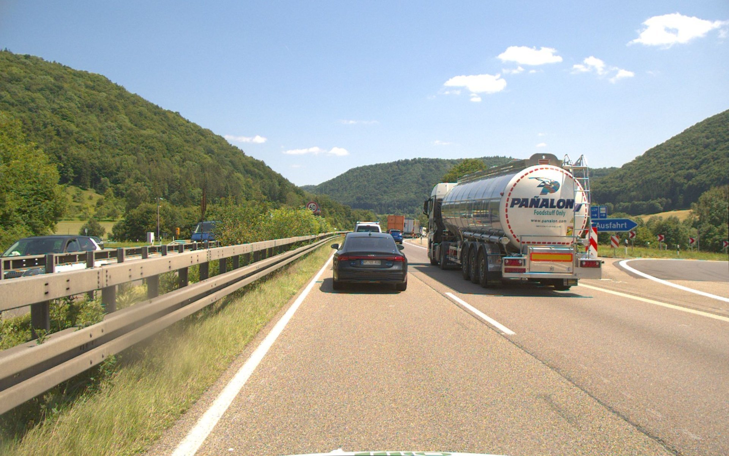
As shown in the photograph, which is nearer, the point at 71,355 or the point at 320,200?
the point at 71,355

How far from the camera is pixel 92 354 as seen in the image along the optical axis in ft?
15.3

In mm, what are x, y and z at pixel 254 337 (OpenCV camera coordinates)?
(-1596, 1486, 8483)

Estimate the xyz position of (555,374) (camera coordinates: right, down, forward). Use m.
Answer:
(1.97, 1.53, 6.53)

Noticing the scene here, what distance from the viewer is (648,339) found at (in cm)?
862

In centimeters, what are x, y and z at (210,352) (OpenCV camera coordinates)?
(-179, 137, 688)

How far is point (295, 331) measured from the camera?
29.3 feet

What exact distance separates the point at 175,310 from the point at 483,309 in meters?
6.51

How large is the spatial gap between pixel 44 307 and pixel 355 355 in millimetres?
3655

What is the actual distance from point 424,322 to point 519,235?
5.76m

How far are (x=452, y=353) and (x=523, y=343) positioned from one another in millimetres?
1270

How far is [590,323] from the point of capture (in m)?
10.1

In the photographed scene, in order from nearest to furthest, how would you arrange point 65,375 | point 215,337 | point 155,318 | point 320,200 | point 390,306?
1. point 65,375
2. point 155,318
3. point 215,337
4. point 390,306
5. point 320,200

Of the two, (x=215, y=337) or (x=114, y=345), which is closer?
(x=114, y=345)

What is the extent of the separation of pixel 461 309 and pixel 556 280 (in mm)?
6497

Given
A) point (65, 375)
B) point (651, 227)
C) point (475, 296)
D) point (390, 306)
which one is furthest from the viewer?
point (651, 227)

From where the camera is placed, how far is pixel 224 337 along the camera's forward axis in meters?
7.75

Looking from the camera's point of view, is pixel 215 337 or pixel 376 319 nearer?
pixel 215 337

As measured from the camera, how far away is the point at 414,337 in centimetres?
856

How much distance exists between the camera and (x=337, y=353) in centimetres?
752

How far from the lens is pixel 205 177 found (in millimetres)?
13797

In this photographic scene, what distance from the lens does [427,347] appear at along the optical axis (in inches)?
310

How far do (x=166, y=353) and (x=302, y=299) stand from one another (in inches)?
264
